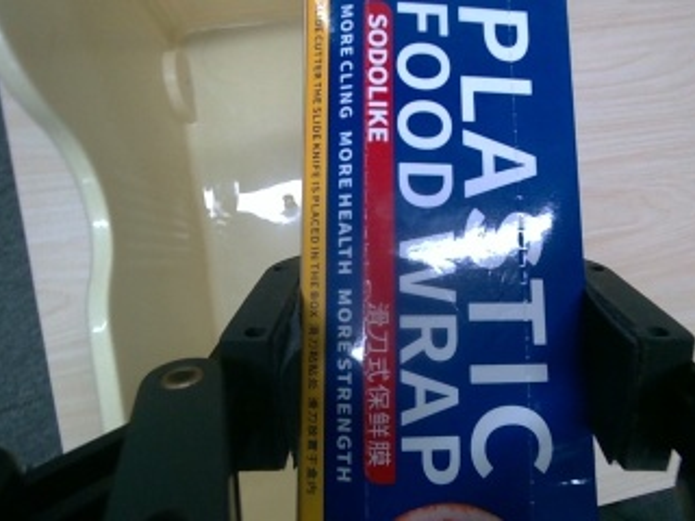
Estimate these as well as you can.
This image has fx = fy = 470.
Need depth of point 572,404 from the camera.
approx. 81 mm
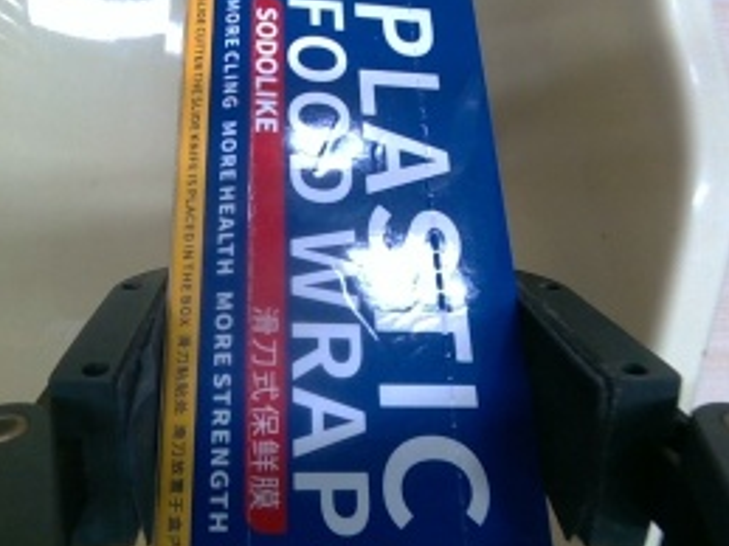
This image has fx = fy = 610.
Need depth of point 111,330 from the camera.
approx. 75 mm
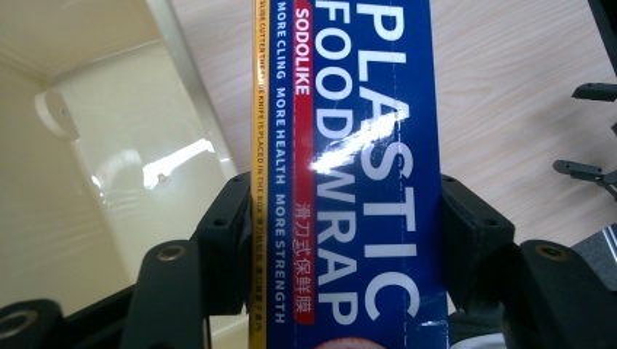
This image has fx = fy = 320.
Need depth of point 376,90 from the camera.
approx. 91 mm
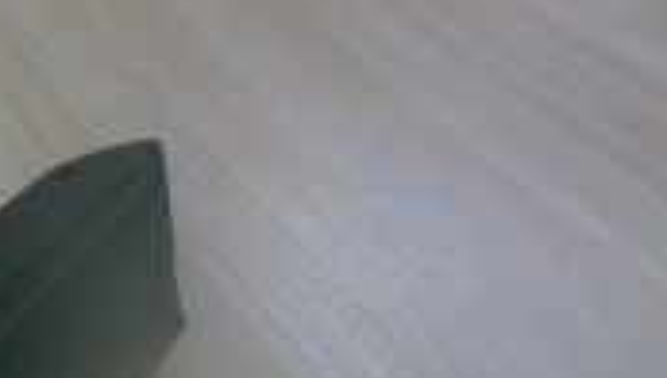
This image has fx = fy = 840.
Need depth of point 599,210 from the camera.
approx. 149 mm
